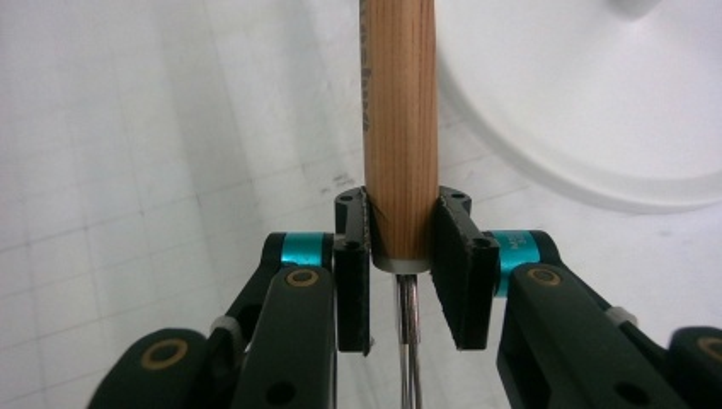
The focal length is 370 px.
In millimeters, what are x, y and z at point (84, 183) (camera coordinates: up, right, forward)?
(9, -120, 159)

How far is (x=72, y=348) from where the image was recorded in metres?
0.144

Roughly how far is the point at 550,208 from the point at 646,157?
0.047 m

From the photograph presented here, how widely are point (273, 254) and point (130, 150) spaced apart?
12.2 centimetres

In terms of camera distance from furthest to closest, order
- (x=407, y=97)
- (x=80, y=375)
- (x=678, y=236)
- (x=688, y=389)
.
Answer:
(x=678, y=236) → (x=80, y=375) → (x=407, y=97) → (x=688, y=389)

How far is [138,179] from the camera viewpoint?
0.161 meters

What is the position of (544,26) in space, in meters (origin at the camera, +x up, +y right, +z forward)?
(0.086, 0.089, 0.178)

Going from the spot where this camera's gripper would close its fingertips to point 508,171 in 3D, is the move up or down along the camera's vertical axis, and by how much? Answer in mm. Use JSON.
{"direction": "up", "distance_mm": 22}

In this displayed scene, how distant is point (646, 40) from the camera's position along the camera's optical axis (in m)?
0.179

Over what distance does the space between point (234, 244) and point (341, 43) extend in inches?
4.27

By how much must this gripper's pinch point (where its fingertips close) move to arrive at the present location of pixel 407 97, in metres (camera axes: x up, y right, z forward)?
(0.030, 0.002, -0.029)

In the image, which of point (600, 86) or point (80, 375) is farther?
point (600, 86)

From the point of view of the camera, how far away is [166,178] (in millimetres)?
162

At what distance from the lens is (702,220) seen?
0.170 metres

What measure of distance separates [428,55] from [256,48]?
0.399 ft

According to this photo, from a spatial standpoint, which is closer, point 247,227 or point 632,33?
point 247,227

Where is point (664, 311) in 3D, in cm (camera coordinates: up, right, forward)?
(-4.7, 13.2, 16.0)

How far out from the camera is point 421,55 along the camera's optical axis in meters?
0.084

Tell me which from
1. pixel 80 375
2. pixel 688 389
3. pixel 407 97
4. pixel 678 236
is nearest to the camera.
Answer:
pixel 688 389

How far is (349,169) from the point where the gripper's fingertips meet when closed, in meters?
0.060

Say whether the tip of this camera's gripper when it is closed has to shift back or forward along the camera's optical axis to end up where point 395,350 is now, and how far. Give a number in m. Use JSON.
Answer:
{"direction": "forward", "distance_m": 0.038}

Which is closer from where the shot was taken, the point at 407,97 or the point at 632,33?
the point at 407,97

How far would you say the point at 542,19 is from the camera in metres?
0.179

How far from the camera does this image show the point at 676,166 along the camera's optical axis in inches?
6.46

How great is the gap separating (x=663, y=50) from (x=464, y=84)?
0.102 metres

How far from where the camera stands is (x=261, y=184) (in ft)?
0.535

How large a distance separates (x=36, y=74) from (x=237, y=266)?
131 millimetres
